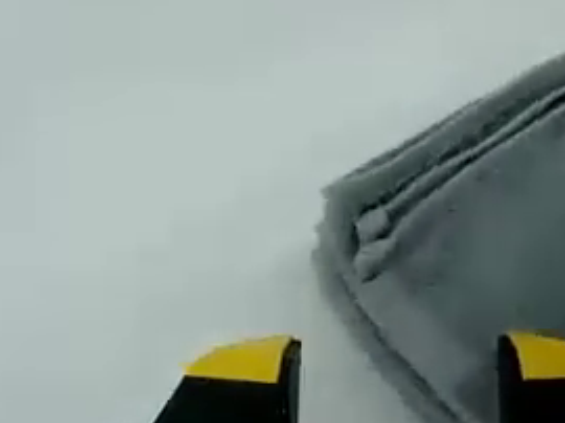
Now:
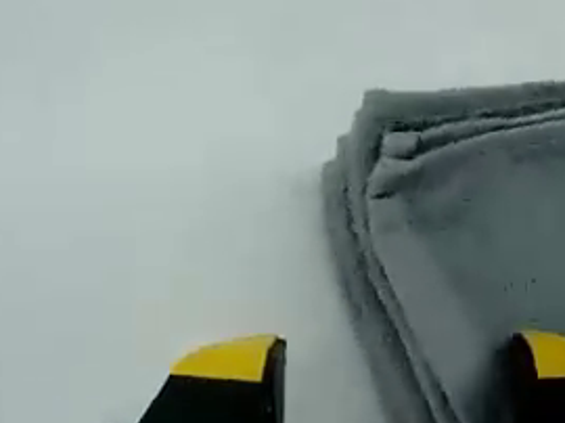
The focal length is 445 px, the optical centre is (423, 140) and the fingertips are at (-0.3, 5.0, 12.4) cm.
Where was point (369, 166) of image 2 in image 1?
[351, 253]
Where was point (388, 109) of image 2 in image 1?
[352, 198]
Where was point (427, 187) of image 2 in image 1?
[408, 253]
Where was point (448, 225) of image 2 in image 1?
[436, 279]
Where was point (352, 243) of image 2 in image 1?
[360, 315]
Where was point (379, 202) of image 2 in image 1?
[370, 283]
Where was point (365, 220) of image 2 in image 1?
[371, 296]
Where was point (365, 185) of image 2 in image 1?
[353, 270]
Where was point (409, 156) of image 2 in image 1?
[384, 233]
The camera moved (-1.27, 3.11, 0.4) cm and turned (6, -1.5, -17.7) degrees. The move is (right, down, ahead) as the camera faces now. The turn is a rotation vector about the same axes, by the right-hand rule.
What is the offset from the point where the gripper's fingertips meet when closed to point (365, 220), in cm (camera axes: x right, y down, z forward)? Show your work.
Match in image 1: (371, 296)
Lens distortion: small
Without the rotation = (371, 296) rotated by (-6, 1.5, 17.7) degrees = (327, 326)
Shift in y = 326 - 220 = 106 px
Pixels from centre = 326 - 140 = 186 px
Depth = (focal length · move down - pixels from centre · move ahead) / shift = (445 · 3.11 - 186 · 0.4) / 106 = (1383.95 - 74.4) / 106 = 1309.55 / 106 = 12.4 cm
Right of the camera = (x - centre x) · depth / focal length = (365 - 423) · 12.4 / 445 = -1.6 cm
Down from the camera = (y - centre y) · depth / focal length = (220 - 140) · 12.4 / 445 = 2.2 cm
From the fingertips = (right, down, depth) - fingertips = (-1.6, 2.2, 12.4) - (-0.3, 5.0, 12.4) = (-1.3, -2.8, 0.0) cm
Would the fingertips close on that exact spot? no
